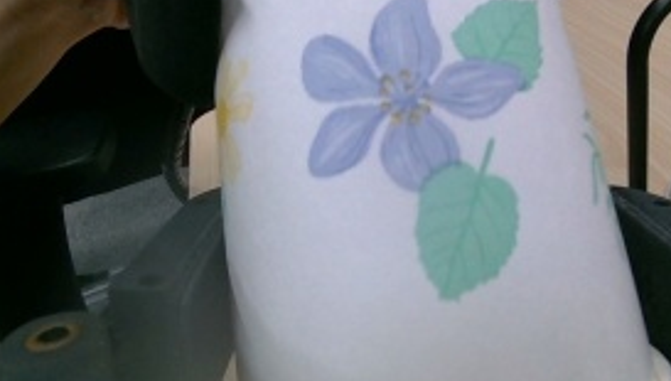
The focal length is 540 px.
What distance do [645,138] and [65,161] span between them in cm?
32.3

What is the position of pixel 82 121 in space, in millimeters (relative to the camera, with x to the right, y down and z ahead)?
(-174, -48, 383)

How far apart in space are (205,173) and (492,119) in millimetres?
356

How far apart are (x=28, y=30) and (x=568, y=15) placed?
40.0 centimetres

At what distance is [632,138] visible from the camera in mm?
177

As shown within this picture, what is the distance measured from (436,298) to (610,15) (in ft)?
1.519

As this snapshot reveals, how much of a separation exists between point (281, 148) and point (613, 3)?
0.485m

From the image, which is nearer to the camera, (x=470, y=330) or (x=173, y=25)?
(x=470, y=330)

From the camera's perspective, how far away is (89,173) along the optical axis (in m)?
0.349

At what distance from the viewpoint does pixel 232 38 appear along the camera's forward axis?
64mm

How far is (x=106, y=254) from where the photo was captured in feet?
4.829

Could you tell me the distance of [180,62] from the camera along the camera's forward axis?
2.98 inches

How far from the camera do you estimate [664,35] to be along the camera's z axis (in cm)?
37.9

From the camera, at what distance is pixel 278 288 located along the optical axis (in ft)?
0.185

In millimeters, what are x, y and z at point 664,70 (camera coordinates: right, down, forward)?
(227, -83, 348)

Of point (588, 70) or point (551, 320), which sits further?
point (588, 70)

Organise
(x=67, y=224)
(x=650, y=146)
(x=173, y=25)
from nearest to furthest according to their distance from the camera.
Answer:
(x=173, y=25) → (x=650, y=146) → (x=67, y=224)

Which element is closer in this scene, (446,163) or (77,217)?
(446,163)

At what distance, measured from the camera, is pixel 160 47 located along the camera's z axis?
0.075 meters

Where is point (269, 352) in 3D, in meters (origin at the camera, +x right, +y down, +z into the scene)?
(-0.007, 0.017, 0.057)

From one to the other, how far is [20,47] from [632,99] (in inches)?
9.67

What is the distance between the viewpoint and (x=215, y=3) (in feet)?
0.213

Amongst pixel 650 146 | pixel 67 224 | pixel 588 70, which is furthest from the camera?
pixel 67 224
